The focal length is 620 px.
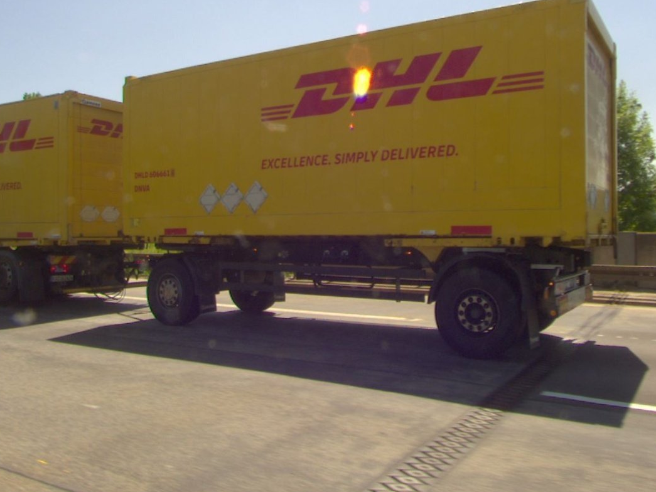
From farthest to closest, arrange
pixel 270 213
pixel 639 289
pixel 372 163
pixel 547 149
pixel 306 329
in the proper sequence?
1. pixel 639 289
2. pixel 306 329
3. pixel 270 213
4. pixel 372 163
5. pixel 547 149

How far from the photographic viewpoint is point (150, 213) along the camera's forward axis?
10191 mm

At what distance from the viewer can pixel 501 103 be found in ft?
23.1

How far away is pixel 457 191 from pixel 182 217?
455 cm

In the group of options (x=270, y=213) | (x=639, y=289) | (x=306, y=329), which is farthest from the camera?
(x=639, y=289)

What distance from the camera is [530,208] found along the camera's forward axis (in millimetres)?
6908

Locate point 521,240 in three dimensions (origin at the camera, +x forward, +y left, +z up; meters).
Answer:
(7.01, -2.21, 0.07)

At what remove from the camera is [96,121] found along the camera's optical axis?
38.2 ft

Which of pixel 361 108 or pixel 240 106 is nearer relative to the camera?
pixel 361 108

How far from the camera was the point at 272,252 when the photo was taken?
378 inches

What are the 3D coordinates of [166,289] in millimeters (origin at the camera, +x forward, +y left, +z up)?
(10116, 2625, -678)

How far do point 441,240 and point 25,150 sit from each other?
8.64 m

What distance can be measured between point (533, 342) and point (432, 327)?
1.79 metres

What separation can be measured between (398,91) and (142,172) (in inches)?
189

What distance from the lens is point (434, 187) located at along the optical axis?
750cm

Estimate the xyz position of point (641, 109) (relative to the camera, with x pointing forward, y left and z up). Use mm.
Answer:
(18950, -9751, 4081)

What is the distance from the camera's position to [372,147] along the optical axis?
7943 millimetres

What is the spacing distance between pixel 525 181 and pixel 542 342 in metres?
2.63

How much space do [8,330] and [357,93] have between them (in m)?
6.16

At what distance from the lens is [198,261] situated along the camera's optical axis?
385 inches

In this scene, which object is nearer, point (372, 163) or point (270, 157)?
point (372, 163)

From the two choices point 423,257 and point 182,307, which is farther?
point 182,307

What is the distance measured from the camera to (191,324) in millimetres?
9985
